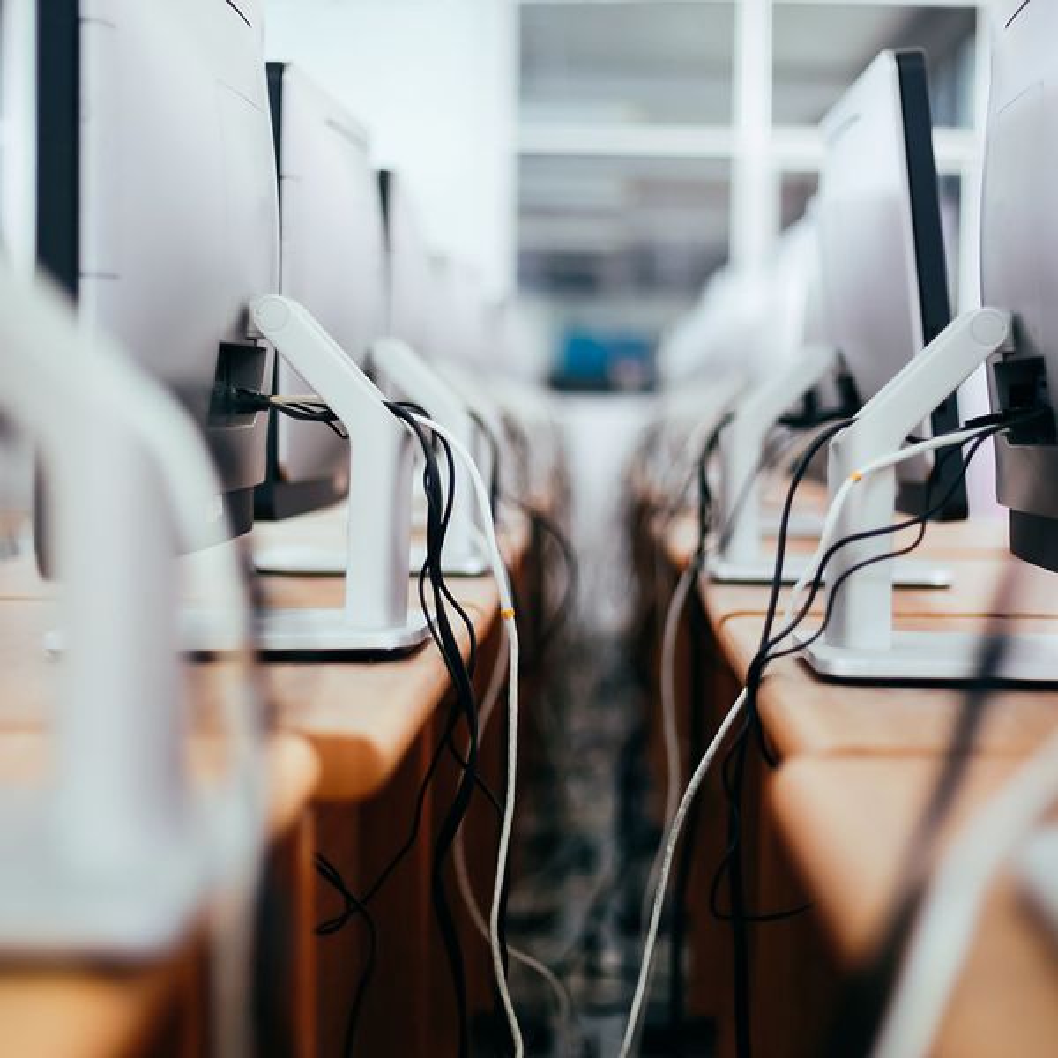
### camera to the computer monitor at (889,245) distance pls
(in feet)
4.8 feet

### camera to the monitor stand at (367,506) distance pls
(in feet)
4.4 feet

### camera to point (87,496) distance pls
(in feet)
3.0 feet

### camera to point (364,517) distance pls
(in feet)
4.4 feet

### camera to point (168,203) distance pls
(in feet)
4.0 feet

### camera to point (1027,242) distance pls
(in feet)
4.2 feet

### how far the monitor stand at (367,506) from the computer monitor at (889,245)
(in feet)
1.4 feet

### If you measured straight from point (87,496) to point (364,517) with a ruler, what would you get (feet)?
1.4 feet

